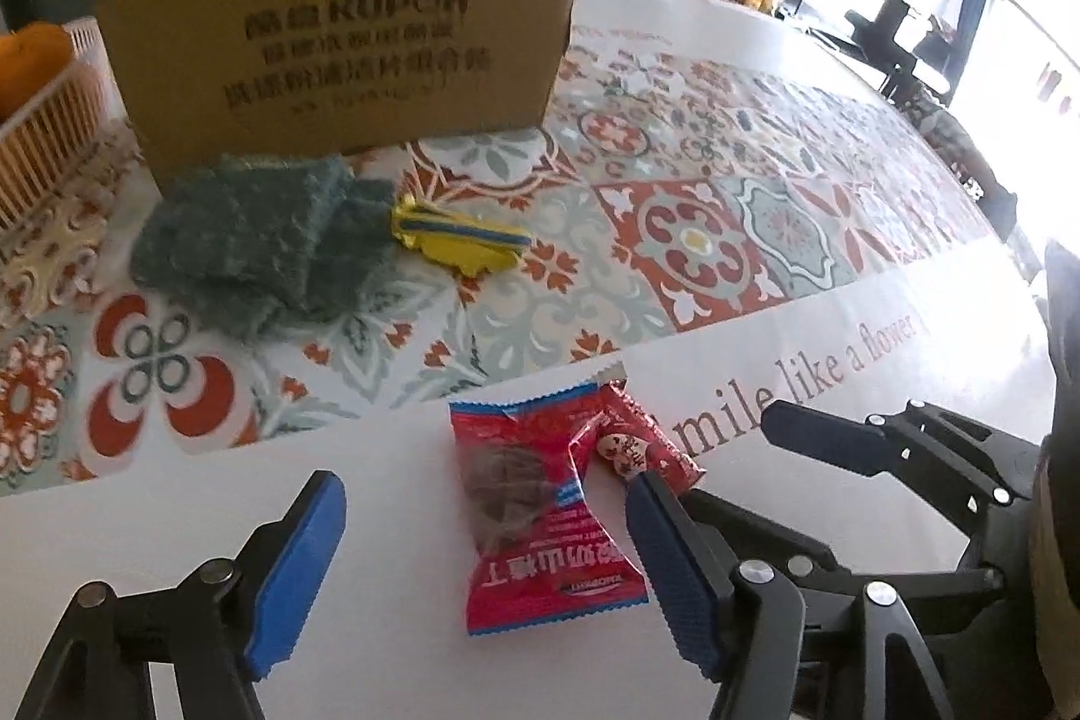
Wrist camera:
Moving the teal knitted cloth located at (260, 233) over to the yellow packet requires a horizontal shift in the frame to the right.
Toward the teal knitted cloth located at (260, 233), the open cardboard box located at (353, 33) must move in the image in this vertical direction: down.
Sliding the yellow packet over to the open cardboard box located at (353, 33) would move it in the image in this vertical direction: up.
